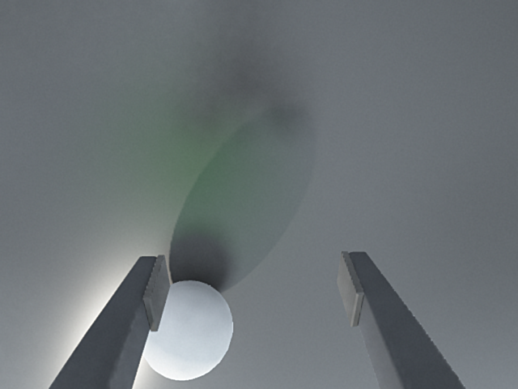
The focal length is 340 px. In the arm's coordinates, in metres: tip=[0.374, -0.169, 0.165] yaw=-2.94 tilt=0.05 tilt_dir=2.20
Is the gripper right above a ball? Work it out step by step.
Ball: at (190, 331)
Spot straight below the gripper: (249, 174)
Offset right in the image ≈ -0.035 m
Offset up in the image ≈ -0.071 m
Image right, in the arm's axes = (cos(yaw), sin(yaw)) = (cos(-2.94), sin(-2.94)) = (-0.980, -0.200)
Image up, in the arm's axes = (-sin(yaw), cos(yaw)) = (0.200, -0.980)
Move = offset right × image right + offset up × image up = -0.035 × (-0.980, -0.200) + (-0.071) × (0.200, -0.980) = (0.020, 0.077) m
Goal = tip + move = (0.374, -0.169) + (0.020, 0.077) = (0.394, -0.092) m
Length of the move = √(0.020² + 0.077²) = 0.080 m
Lined up (within 0.02 m)? 0.080 ≥ 0.02, so no
